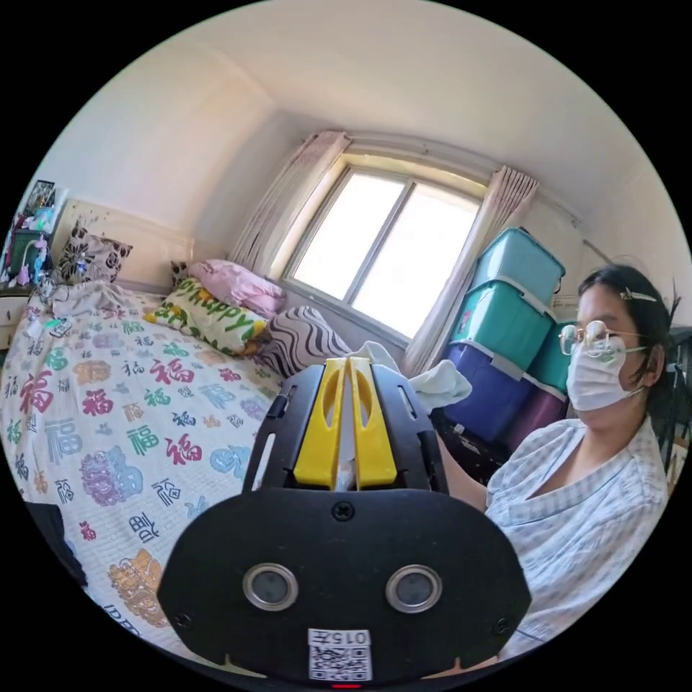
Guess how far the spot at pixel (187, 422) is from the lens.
54.9 cm
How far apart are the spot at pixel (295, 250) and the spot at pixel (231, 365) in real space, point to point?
146.1 cm
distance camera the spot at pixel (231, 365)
107.9 cm
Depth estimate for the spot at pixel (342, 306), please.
169.3 cm
